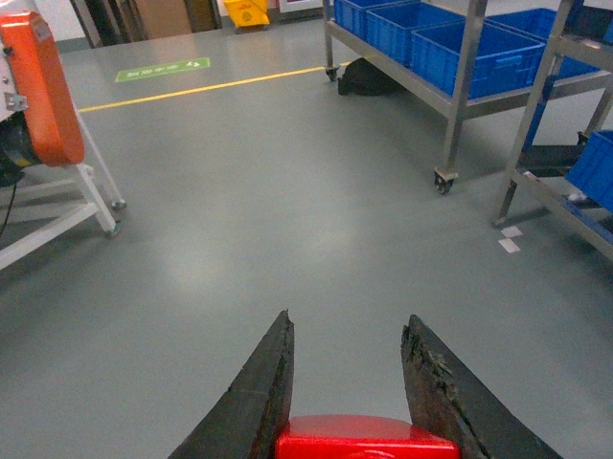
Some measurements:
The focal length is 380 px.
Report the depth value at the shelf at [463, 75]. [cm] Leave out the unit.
131
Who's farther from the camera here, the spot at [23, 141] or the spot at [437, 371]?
spot at [23, 141]
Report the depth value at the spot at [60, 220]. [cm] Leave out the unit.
143
